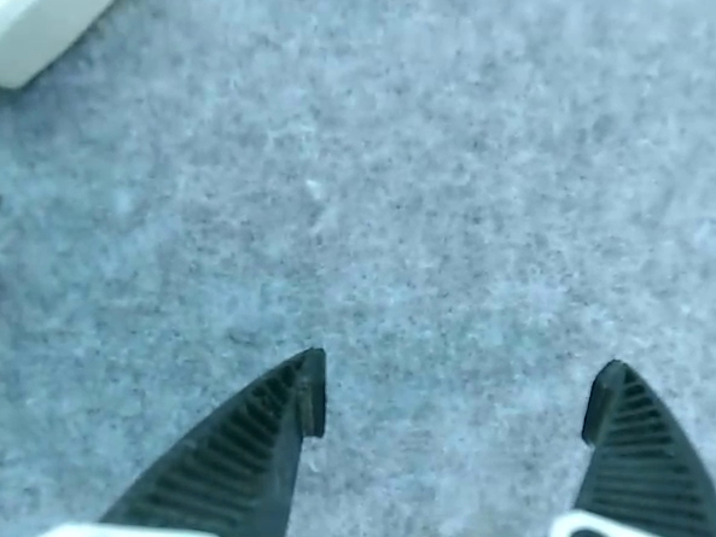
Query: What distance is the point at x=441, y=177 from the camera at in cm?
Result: 12.9 centimeters
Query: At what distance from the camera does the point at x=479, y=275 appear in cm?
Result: 12.9 centimeters
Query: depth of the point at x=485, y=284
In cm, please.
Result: 13.0 centimeters
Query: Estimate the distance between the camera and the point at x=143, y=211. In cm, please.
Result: 12.7 centimeters
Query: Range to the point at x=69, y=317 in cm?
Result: 12.7 centimeters
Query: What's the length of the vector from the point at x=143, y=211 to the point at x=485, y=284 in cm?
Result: 8.2 centimeters
